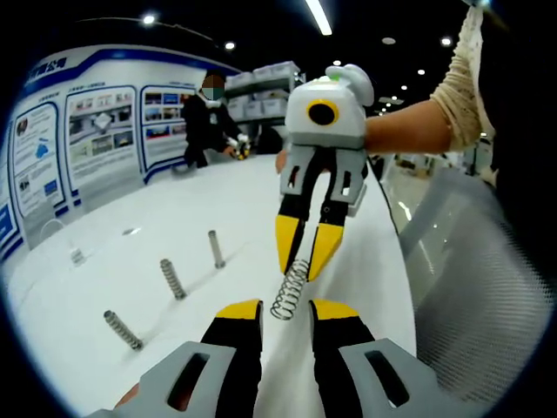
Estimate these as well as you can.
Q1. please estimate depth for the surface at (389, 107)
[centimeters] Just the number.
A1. 461.2

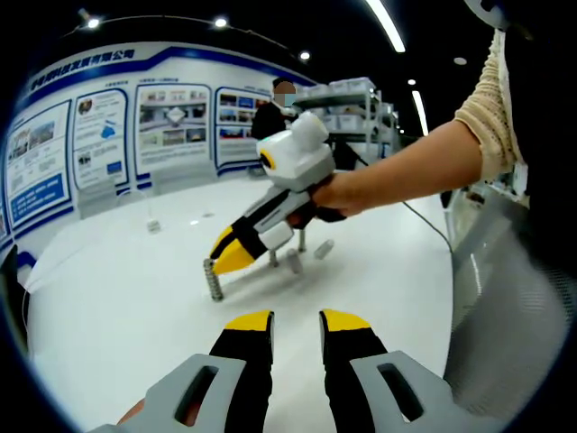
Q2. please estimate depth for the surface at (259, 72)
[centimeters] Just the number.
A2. 220.6

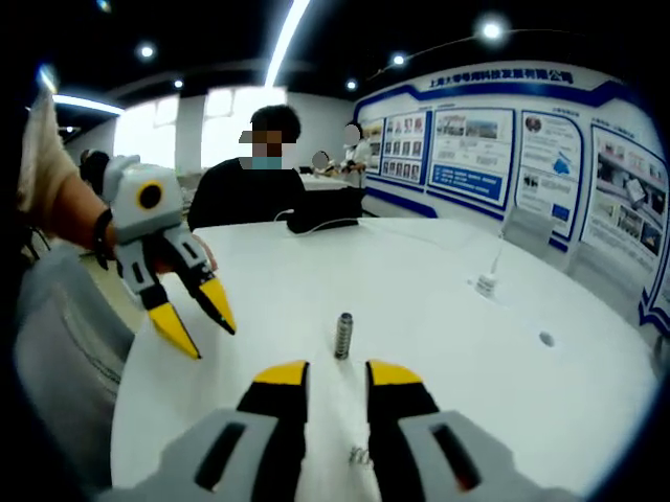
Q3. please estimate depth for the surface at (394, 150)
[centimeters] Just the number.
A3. 308.7

